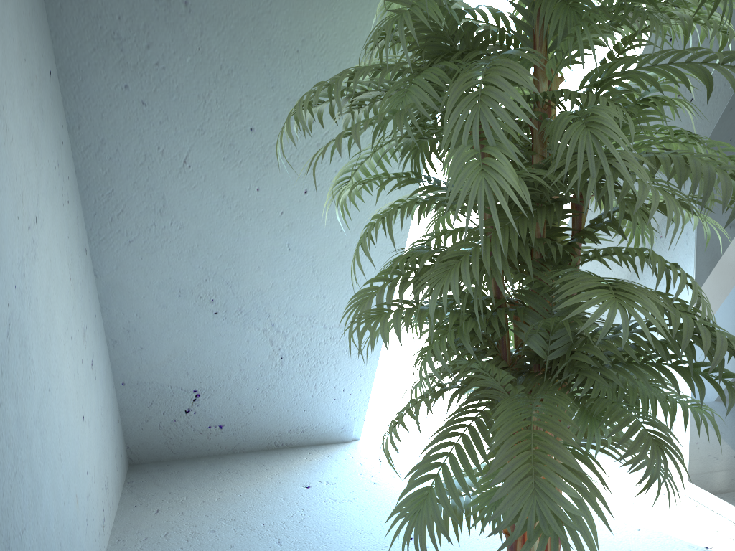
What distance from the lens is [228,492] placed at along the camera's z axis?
2669mm

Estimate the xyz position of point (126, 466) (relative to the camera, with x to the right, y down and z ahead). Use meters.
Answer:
(-1.10, 0.87, 2.89)

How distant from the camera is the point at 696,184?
100 cm

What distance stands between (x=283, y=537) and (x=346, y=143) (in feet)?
4.63

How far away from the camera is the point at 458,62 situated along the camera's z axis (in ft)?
3.88

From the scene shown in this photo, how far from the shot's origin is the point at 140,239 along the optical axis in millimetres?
2149

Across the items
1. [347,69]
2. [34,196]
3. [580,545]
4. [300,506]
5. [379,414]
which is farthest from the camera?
[379,414]

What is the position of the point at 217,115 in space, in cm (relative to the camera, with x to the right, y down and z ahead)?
(-45, -48, 191)

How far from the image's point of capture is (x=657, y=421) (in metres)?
1.10

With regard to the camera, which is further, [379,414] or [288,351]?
[379,414]

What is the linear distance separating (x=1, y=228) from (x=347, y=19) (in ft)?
3.56

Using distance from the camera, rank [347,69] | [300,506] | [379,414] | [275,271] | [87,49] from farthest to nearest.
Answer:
[379,414] > [300,506] > [275,271] > [87,49] > [347,69]

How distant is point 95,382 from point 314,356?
36.2 inches

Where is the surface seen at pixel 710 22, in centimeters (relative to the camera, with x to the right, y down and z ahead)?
(68, -50, 127)

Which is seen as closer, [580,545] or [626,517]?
[580,545]

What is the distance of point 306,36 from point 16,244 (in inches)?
38.3

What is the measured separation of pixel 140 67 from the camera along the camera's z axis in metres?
1.77

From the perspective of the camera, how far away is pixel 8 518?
1147 millimetres

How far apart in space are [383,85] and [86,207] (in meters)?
1.15

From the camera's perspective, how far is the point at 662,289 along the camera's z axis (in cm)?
266

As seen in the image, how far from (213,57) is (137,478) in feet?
6.34

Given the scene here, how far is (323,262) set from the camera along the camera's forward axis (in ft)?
7.87

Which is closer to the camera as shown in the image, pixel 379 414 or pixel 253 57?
pixel 253 57
